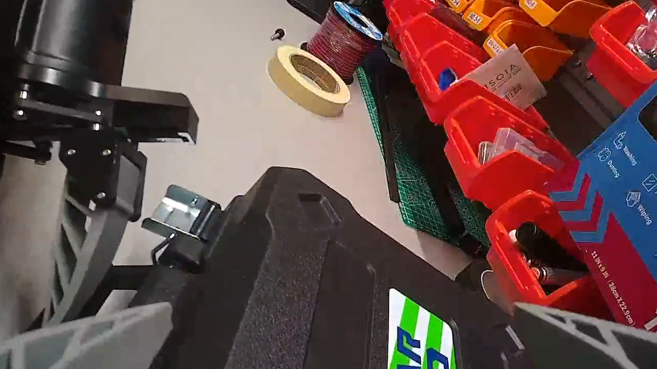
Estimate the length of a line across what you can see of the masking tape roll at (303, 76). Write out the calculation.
True size ≈ 11.1 cm
Edges: (271, 57), (345, 105)
Apparent size = √((345 − 271)² + (105 − 57)²) = 88 px
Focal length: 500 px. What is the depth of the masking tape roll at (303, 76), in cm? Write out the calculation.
Depth = focal length × true size / apparent size = 500 × 11.1 / 88 = 63.1 cm
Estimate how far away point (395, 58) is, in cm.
88.8
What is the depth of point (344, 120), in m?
0.680
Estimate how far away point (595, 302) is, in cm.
34.8
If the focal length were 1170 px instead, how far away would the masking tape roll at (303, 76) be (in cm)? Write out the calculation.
Depth = focal length × true size / apparent size = 1170 × 11.1 / 88 = 147.6 cm
